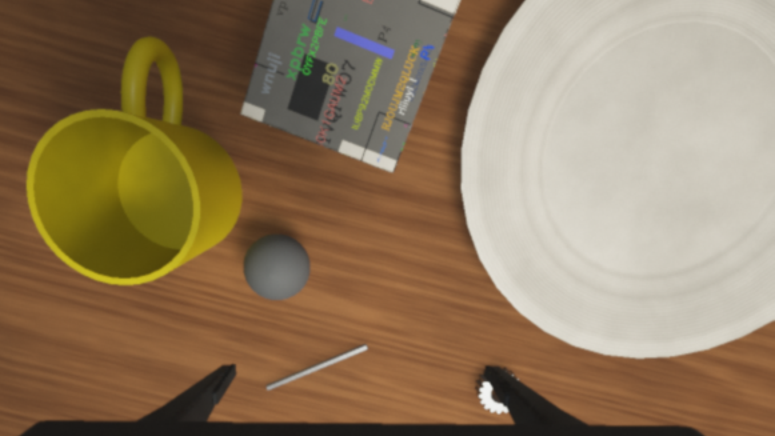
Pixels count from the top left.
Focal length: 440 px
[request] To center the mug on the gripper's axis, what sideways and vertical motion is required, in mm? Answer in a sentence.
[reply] The in-plane displacement between the gripper axis and the mug amounts to 138 mm to the left and 63 mm up.
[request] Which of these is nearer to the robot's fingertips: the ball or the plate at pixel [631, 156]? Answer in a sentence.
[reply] When the ball and the plate are compared by distance to the fingertips, the closer is the ball.
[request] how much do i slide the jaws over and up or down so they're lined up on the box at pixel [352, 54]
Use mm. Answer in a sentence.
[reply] In the wrist camera view, aligning the jaws with the box takes a move of 4 mm to the left and 125 mm up.
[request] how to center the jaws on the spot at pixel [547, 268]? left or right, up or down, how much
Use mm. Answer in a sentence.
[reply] Aiming the tool tip at the spot at pixel [547, 268] without moving forward requires 116 mm to the right and 11 mm up.
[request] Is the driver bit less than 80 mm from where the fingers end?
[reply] No.
